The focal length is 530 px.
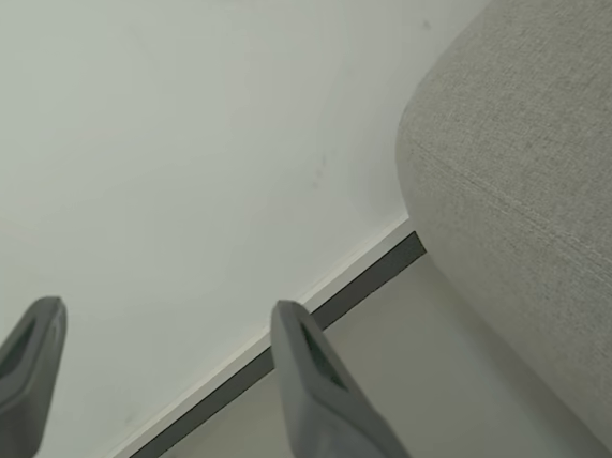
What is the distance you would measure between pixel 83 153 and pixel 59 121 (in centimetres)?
4.6

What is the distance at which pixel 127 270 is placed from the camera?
2.253 feet

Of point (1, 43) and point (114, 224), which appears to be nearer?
point (1, 43)

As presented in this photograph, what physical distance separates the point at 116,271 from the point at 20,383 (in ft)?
2.111

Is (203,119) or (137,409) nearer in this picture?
(203,119)

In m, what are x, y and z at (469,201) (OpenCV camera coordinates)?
(0.094, -0.015, 0.344)

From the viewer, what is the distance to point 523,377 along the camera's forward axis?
0.602m

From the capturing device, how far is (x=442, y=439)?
0.603m

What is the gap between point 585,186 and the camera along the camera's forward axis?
274 millimetres

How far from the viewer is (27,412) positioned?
7.4 cm

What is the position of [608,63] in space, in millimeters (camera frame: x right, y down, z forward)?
(140, -77, 291)

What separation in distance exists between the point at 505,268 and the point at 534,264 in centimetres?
2.7

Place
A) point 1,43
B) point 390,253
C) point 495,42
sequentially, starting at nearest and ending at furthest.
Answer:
point 495,42, point 1,43, point 390,253

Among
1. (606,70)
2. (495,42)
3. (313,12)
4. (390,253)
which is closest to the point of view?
(606,70)

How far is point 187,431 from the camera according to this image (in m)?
0.848

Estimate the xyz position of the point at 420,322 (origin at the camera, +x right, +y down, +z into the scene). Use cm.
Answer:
(14.5, 12.4, 73.1)

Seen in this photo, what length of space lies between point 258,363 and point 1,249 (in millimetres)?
418

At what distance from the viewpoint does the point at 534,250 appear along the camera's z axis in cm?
29.6

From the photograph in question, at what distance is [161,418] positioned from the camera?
0.815 m

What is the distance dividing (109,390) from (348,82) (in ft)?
1.846

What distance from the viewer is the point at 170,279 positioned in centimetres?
71.3

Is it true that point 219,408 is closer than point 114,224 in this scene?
No

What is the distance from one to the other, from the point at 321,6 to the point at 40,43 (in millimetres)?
308
